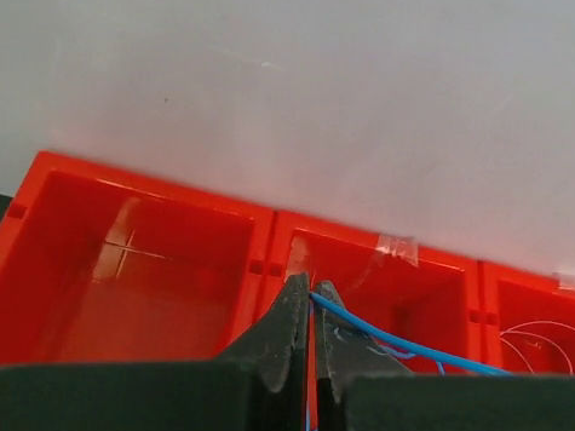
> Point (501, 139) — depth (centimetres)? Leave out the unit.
18.0
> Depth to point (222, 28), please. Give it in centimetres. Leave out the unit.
16.0
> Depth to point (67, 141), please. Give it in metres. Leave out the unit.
0.235
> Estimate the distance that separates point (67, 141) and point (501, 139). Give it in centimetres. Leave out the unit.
19.8
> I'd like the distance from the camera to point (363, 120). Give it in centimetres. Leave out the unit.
18.5
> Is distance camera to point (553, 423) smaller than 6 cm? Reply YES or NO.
YES
